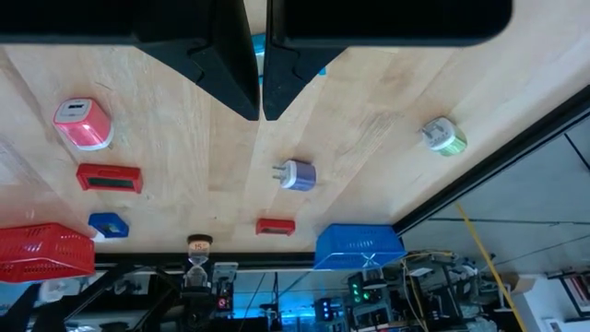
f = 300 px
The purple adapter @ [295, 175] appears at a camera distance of 13 inches.
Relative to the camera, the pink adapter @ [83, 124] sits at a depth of 9 inches.
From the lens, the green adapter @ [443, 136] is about 12 inches away.
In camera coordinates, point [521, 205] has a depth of 109 inches.
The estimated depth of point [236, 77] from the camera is 3 inches.
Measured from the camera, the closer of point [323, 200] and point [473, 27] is point [473, 27].
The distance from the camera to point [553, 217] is 123 inches.
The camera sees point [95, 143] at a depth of 10 inches.
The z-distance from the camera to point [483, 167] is 16 inches.
